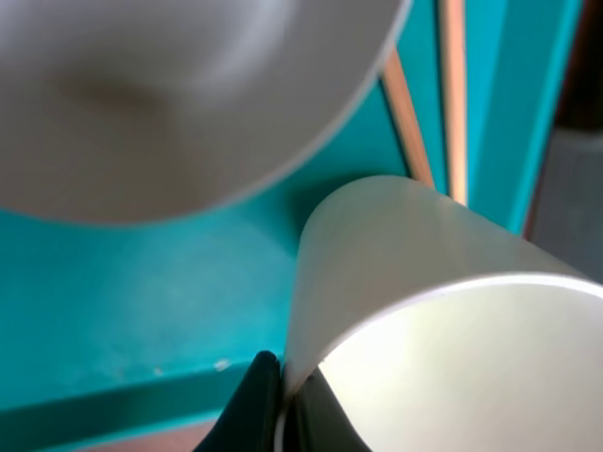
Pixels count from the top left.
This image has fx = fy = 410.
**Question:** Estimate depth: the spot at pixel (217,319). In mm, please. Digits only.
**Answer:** 166

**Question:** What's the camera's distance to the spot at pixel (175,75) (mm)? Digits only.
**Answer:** 116

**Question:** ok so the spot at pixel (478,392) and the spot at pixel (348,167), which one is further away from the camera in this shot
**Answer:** spot at pixel (348,167)

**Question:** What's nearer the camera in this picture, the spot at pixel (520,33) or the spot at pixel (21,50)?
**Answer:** spot at pixel (21,50)

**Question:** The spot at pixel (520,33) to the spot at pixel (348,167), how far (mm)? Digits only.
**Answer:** 72

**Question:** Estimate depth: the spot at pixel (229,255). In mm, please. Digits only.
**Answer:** 153

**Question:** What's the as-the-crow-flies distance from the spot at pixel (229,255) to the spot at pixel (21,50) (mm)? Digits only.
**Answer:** 89

